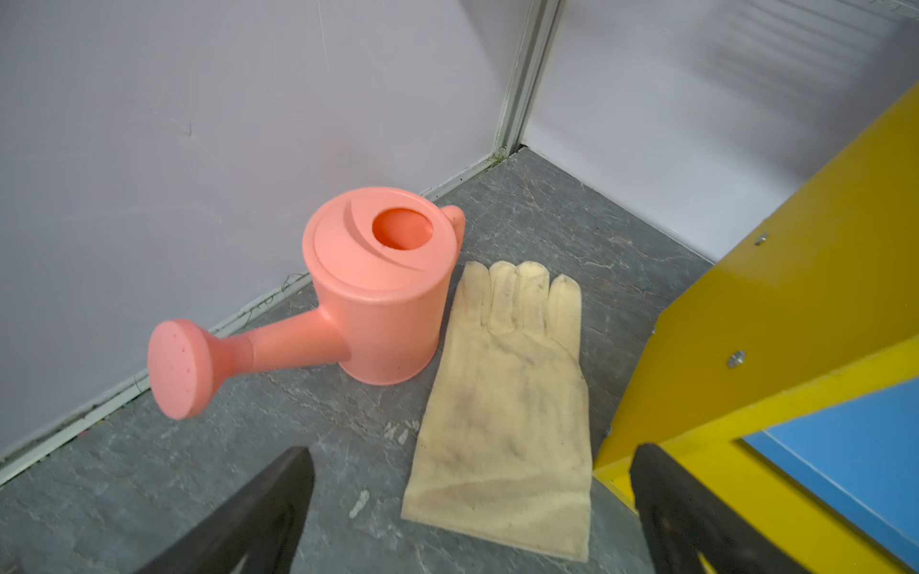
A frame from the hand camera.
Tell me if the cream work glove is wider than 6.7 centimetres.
Yes.
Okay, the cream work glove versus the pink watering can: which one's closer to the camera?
The pink watering can.
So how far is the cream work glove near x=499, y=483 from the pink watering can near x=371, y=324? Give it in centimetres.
About 14.6 centimetres.
